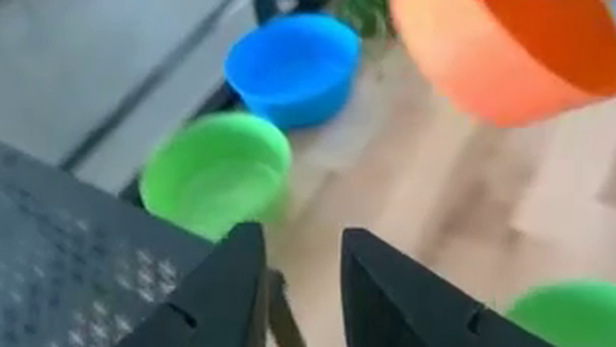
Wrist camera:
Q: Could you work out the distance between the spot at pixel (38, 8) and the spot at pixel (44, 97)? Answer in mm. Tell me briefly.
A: Close to 673 mm.
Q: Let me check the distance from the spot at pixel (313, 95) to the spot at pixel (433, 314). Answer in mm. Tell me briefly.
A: My estimate is 470 mm.
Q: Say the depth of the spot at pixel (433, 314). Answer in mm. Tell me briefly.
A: It's about 76 mm away.
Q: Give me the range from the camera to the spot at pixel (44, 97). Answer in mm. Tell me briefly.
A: 2166 mm from the camera.
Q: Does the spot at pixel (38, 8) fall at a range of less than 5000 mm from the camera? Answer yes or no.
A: yes
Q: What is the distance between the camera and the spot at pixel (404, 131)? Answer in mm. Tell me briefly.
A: Close to 543 mm.
